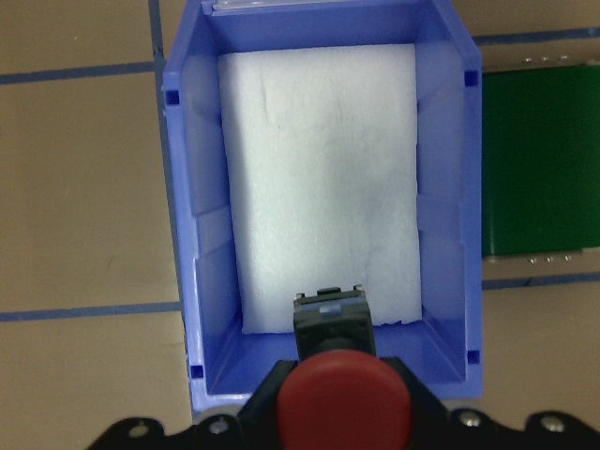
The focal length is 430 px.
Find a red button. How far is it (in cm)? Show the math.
Pixel: (342, 400)
Edges: (277, 399), (410, 399)
Apparent size = 410 − 277 = 133 px
Actual size ≈ 3.7 cm
Distance = focal length × actual size ÷ apparent size = 430 × 3.7 ÷ 133 = 12.0 cm
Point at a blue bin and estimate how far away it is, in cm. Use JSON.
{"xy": [438, 346], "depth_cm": 35.2}
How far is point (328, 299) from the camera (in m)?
0.170
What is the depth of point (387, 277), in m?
0.399
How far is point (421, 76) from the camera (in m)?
0.365
